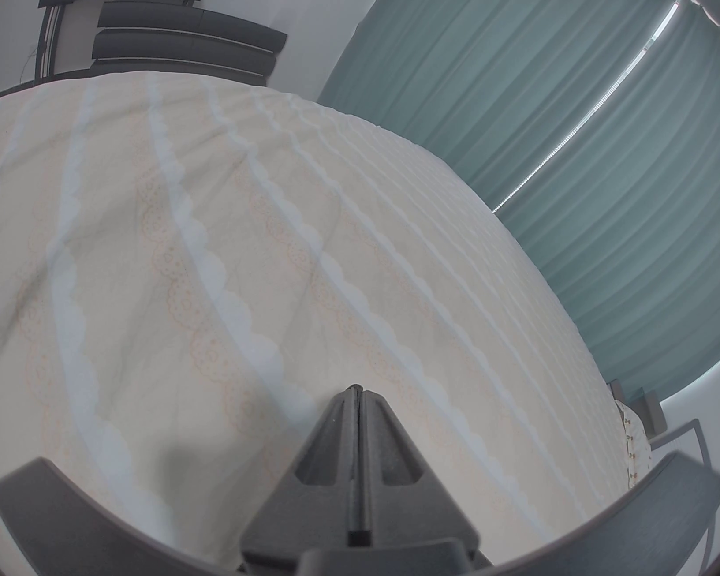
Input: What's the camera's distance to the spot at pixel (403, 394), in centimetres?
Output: 13.2 cm
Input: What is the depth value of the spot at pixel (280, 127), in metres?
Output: 0.244 m
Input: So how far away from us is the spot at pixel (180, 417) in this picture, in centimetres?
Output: 6.8 cm
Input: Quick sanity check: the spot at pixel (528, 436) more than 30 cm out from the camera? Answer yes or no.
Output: no
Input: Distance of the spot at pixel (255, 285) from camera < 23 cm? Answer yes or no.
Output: yes
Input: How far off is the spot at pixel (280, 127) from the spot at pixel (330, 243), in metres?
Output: 0.199 m
